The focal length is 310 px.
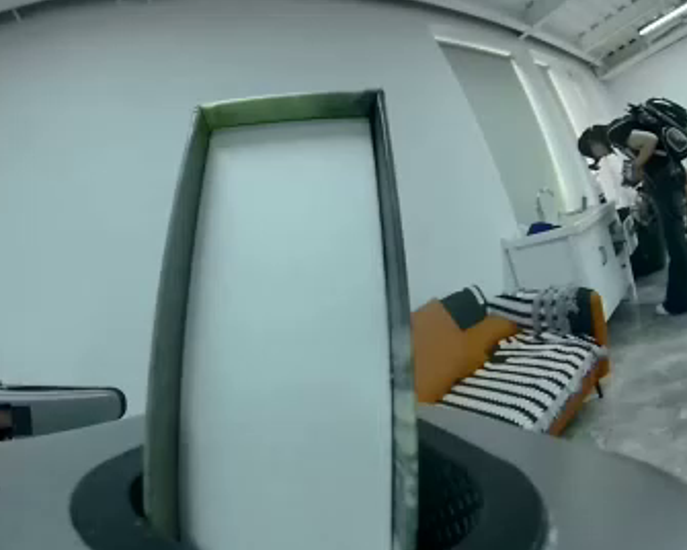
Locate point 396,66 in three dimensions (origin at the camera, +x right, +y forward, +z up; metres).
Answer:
(0.379, 1.766, 1.341)

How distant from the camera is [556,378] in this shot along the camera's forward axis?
1.016 m

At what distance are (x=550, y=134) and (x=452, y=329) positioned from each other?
296.0cm

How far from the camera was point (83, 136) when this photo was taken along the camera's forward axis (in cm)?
94.0

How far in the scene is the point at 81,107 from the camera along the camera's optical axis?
3.069 feet

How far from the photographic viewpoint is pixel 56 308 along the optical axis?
85.7 centimetres

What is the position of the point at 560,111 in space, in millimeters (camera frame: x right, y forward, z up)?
(2626, 3042, 1839)

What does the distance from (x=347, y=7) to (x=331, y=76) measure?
0.738 meters

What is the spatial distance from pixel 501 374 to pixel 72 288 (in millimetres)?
1669

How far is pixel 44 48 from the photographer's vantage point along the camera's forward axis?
0.839 metres

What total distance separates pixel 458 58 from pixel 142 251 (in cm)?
297.1

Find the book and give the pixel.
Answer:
(286, 319)

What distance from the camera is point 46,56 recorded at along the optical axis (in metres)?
0.847

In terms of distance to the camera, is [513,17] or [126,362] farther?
[513,17]

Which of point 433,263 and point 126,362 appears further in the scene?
point 433,263

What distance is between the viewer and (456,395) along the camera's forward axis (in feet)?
3.784

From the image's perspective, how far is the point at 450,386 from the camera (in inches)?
47.50

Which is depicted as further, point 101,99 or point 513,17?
point 513,17
